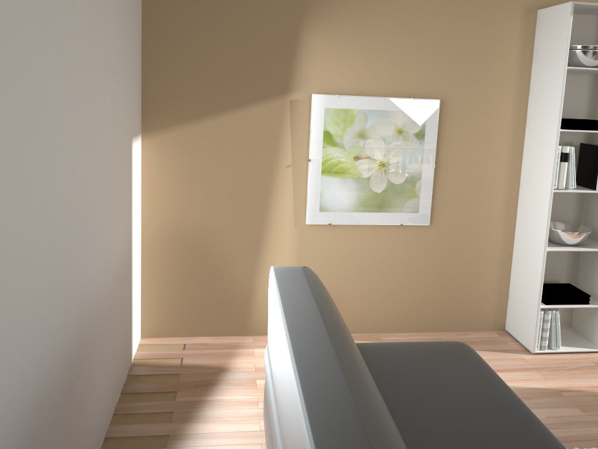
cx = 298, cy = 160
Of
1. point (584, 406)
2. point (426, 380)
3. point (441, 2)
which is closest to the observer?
point (426, 380)

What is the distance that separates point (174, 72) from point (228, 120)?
420 mm

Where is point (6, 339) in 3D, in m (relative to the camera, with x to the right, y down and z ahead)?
(-0.71, 0.43, 1.25)

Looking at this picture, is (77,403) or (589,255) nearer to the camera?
(77,403)

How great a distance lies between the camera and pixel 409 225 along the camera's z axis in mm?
3353

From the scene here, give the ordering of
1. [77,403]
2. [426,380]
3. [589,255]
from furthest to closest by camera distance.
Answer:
[589,255], [426,380], [77,403]

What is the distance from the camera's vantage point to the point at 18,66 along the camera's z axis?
4.19ft

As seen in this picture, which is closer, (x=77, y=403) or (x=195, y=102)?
(x=77, y=403)

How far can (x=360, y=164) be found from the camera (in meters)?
3.22

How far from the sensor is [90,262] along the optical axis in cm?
200

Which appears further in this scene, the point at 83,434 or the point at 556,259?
the point at 556,259

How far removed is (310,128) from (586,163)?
5.79ft

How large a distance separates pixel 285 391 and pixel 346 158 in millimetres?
1851

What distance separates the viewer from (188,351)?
3.09 m

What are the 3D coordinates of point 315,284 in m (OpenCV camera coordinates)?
(0.07, 0.49, 2.03)

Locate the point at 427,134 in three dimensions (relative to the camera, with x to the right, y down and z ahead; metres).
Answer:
(0.81, -0.16, 3.25)

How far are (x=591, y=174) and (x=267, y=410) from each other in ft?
7.97

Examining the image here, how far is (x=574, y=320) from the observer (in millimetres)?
3569

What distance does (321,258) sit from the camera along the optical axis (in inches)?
130

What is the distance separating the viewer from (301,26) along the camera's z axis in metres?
3.09

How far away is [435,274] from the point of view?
3.42 metres

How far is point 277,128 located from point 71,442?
1.92m

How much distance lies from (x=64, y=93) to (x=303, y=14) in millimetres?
1768
